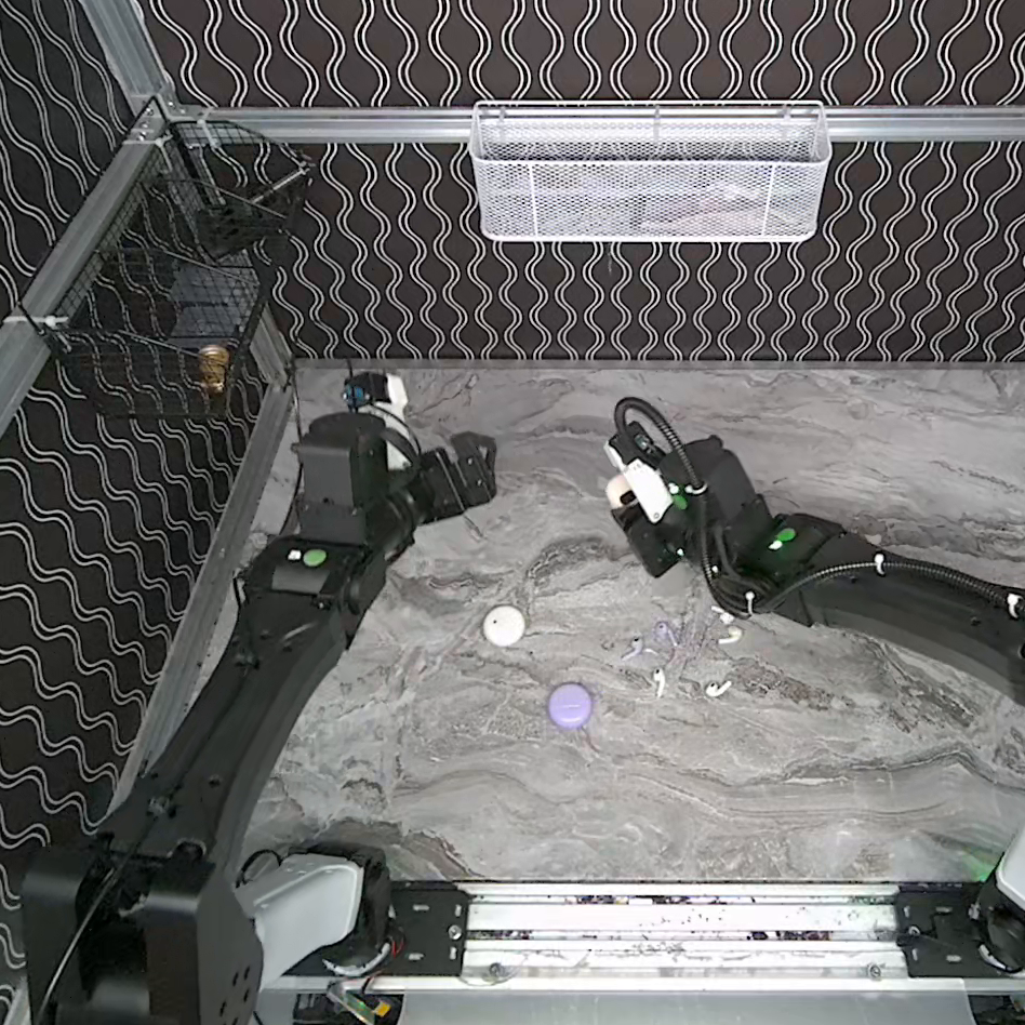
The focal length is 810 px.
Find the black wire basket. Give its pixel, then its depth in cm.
(162, 294), 94.3 cm
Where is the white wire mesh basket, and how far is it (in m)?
(721, 182), 0.963 m
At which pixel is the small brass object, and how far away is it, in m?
(215, 358), 0.834 m
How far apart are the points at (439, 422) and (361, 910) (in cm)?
65.9
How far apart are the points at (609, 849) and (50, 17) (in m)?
0.979
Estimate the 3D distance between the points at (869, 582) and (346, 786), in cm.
59.7
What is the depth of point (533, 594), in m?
0.990
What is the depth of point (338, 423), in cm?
62.8
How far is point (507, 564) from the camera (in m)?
1.016
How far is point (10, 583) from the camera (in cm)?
72.9
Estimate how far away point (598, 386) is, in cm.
120.9
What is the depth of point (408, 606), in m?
0.980
